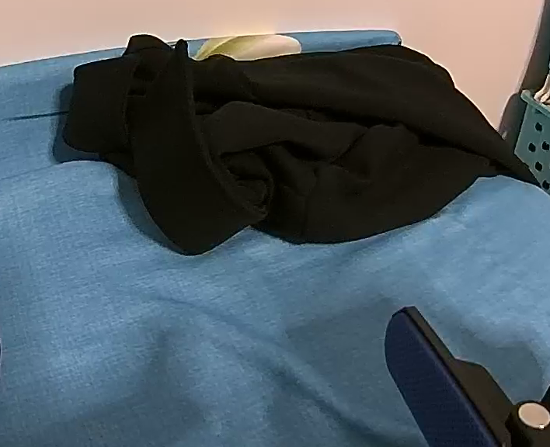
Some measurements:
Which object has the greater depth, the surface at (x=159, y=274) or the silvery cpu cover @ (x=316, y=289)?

not in view

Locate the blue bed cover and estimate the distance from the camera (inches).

(x=111, y=346), 8.3 inches

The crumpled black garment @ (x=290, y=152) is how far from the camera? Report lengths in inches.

10.7 inches

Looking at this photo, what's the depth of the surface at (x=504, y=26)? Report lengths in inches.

23.2 inches

